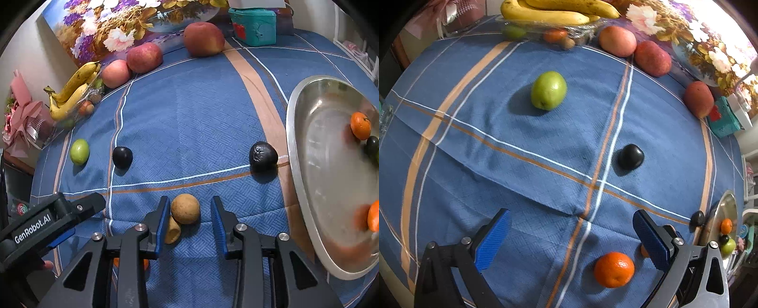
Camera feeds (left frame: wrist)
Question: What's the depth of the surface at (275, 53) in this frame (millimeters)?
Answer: 170

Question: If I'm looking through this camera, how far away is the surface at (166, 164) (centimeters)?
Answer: 16

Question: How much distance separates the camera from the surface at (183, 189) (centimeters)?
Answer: 14

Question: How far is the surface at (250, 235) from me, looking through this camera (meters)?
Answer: 0.07

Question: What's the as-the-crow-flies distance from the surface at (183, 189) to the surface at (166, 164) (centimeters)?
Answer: 3

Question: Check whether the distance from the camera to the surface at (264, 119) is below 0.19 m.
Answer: yes

